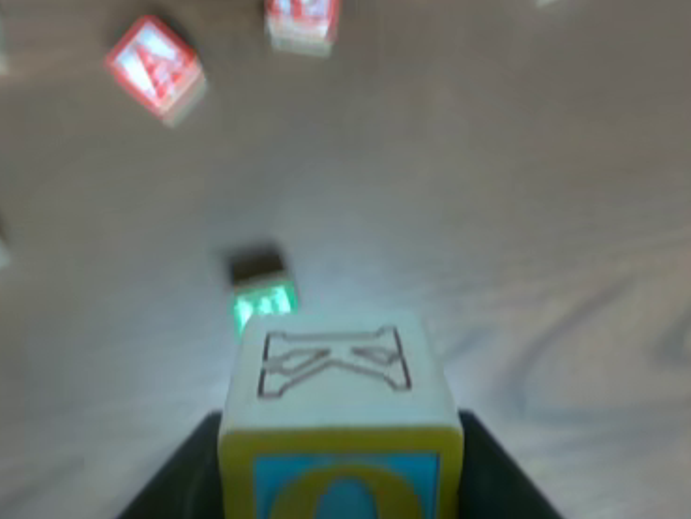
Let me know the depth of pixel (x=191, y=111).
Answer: 297 millimeters, roughly.
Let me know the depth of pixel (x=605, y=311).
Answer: 338 millimeters, roughly.
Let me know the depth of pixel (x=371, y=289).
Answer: 320 millimeters, roughly.
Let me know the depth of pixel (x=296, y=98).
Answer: 303 millimeters, roughly.
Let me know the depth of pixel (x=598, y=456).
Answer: 348 millimeters, roughly.
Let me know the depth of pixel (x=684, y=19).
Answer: 325 millimeters, roughly.
